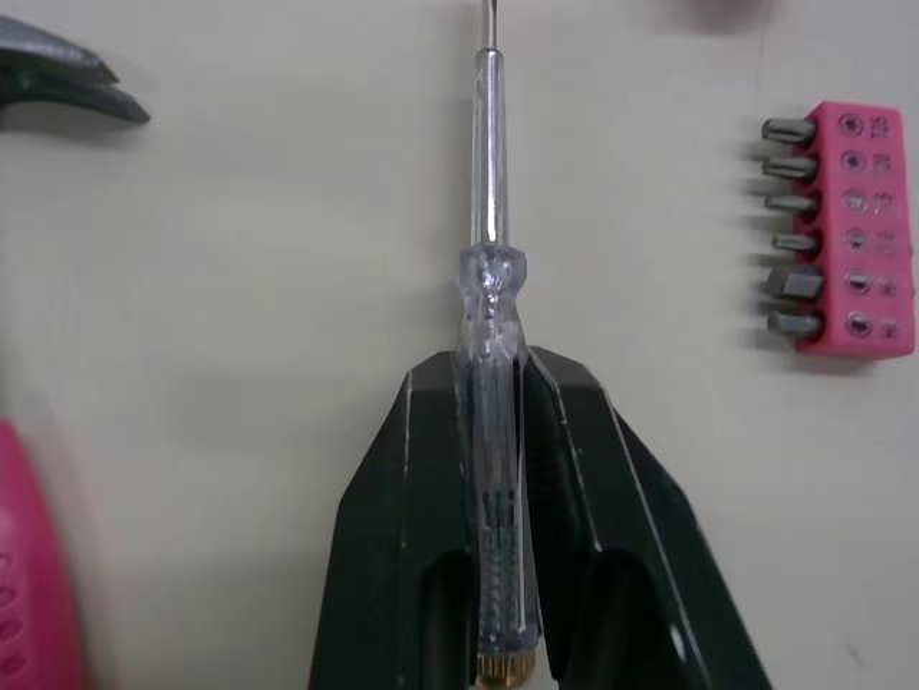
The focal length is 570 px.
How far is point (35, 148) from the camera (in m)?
0.112
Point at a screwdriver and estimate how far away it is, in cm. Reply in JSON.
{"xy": [493, 351], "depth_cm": 9.6}
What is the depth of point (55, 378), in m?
0.103
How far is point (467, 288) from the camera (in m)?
0.101
